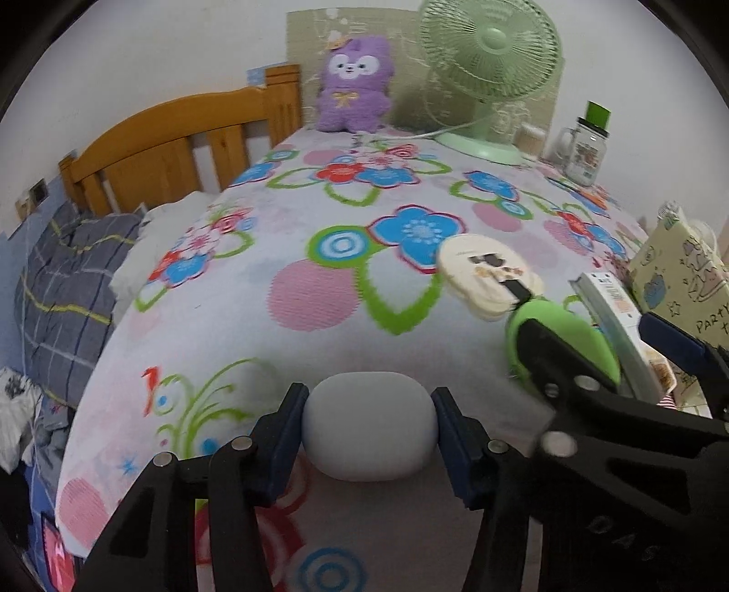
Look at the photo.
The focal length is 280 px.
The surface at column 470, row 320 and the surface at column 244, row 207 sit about 22.5 cm from each other.
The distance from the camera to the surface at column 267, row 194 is 25.7 cm.
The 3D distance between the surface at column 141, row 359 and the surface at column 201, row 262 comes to 8.9 cm.
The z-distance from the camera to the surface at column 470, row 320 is 16.0 cm.
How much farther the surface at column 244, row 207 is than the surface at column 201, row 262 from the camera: 5.3 cm.
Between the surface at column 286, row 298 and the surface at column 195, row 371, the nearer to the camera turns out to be the surface at column 195, row 371.
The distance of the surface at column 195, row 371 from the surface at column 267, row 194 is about 20.2 cm.
